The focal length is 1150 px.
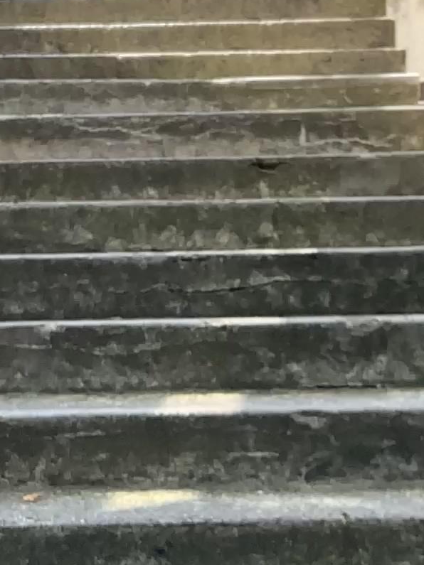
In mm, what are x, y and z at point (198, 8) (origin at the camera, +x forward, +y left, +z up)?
(4927, 60, 1153)

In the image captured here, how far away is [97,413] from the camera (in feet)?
8.07

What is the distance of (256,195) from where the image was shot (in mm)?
3364

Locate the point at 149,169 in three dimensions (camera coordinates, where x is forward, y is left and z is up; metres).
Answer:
(3.55, 0.19, 0.35)

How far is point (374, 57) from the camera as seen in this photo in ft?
15.0

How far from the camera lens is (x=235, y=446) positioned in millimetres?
2367

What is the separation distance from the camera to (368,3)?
4889 mm

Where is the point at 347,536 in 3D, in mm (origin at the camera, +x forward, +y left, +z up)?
(2072, -247, -463)

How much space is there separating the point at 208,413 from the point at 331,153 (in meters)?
1.42

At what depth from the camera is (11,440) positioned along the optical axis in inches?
93.7

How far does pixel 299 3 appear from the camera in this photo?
490 cm

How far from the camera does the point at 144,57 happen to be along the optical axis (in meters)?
4.50

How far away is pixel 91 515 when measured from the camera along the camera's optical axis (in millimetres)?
2111
